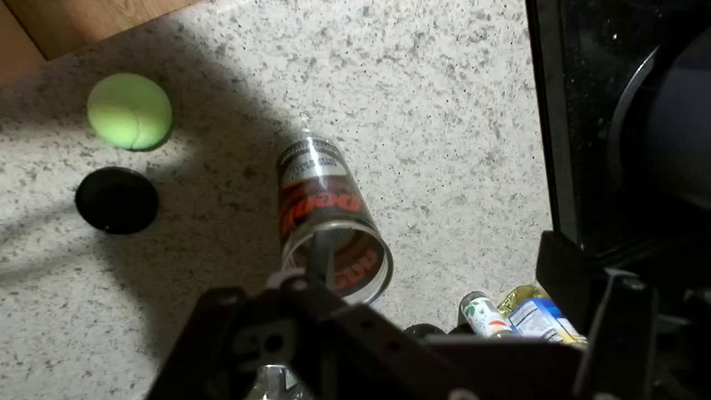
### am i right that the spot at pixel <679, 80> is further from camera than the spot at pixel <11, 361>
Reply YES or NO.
NO

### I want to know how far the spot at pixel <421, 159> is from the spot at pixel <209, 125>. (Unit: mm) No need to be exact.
245

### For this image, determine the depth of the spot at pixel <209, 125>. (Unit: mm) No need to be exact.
427

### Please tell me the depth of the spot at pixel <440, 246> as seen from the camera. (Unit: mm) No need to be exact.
571

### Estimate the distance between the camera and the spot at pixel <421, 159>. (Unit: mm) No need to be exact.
499

